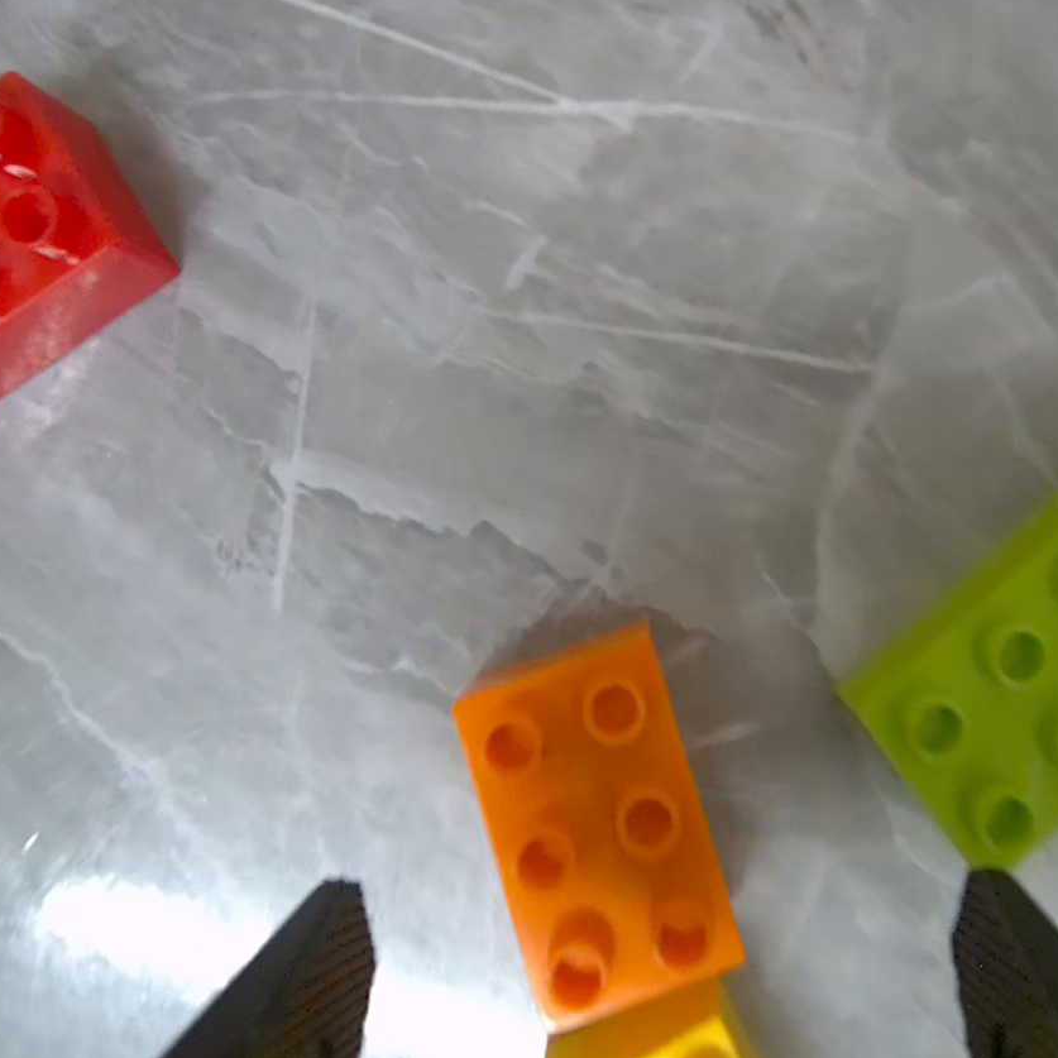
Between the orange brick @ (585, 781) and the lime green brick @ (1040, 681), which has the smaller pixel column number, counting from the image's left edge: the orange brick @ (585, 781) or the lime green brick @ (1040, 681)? the orange brick
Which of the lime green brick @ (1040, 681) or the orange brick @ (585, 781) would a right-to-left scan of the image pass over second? the orange brick
